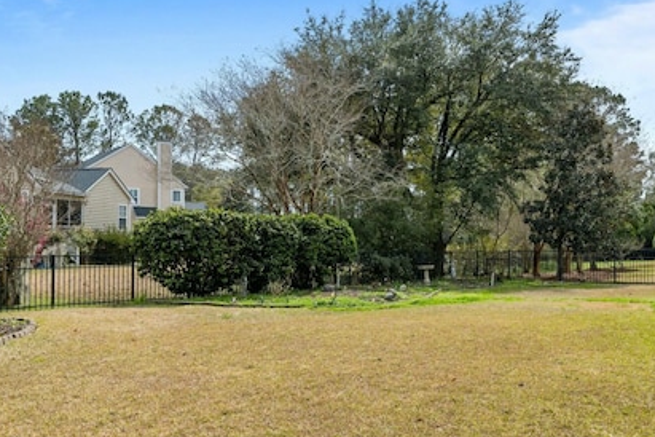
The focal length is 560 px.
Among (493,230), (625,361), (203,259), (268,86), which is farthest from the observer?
(493,230)

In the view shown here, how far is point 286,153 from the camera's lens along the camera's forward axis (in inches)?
645

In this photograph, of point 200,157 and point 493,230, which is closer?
point 200,157

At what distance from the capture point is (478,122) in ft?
63.6

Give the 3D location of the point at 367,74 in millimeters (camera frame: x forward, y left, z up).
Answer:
(18101, -1299, 4564)

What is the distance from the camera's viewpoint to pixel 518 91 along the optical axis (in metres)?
18.0

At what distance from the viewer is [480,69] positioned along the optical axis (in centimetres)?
1825

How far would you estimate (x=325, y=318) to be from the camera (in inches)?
355

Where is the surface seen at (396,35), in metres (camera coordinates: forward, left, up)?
(18.30, -2.23, 5.84)

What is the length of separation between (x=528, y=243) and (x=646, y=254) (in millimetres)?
9527

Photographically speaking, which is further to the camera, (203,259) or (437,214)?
(437,214)

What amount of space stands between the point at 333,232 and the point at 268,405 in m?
10.7

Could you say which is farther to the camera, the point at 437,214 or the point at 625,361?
the point at 437,214

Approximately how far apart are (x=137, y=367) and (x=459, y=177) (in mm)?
14992

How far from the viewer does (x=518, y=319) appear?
8.16m

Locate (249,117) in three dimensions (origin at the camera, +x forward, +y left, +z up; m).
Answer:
(16.26, 2.18, 2.84)

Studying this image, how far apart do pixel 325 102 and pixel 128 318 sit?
9.40 metres

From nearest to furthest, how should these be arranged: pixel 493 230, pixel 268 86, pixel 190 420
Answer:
pixel 190 420, pixel 268 86, pixel 493 230

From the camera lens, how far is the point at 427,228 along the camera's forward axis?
58.5 ft

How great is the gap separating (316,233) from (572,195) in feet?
31.0

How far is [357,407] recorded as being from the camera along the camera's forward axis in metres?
4.01

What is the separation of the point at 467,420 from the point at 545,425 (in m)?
0.50

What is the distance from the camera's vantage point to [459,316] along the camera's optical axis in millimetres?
8798
